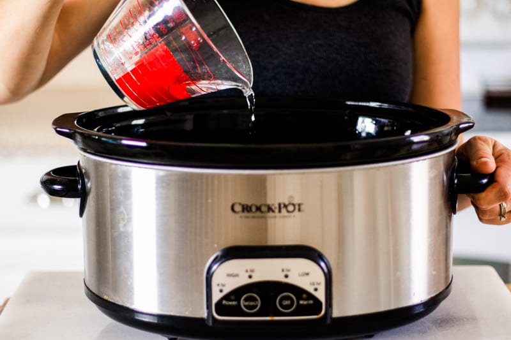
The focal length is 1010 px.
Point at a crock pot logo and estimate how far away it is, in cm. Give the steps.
Position in the image: (267, 208)
Edge pixels: (230, 208), (303, 208)
Apparent size = 303 - 230 = 73 px
Physical size ~ 6.3 cm
Depth = focal length * physical size / apparent size = 1010 * 6.3 / 73 = 87.2 cm
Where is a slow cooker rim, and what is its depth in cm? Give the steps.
Position in the image: (267, 149)
Edge pixels: (59, 133), (471, 124)
Apparent size = sqrt((471 - 59)**2 + (133 - 124)**2) = 412 px
Physical size ~ 35.5 cm
Depth = focal length * physical size / apparent size = 1010 * 35.5 / 412 = 87.0 cm
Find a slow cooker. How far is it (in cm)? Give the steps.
Position in the image: (264, 215)
Edge pixels: (44, 187), (481, 190)
Apparent size = sqrt((481 - 44)**2 + (190 - 187)**2) = 437 px
Physical size ~ 39.2 cm
Depth = focal length * physical size / apparent size = 1010 * 39.2 / 437 = 90.6 cm
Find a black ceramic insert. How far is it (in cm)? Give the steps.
Position in the image: (264, 132)
Edge pixels: (57, 132), (472, 125)
Apparent size = sqrt((472 - 57)**2 + (132 - 125)**2) = 415 px
Physical size ~ 46.2 cm
Depth = focal length * physical size / apparent size = 1010 * 46.2 / 415 = 112.4 cm
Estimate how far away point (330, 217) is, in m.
0.885
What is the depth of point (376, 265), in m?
0.910
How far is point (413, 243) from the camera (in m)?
0.928
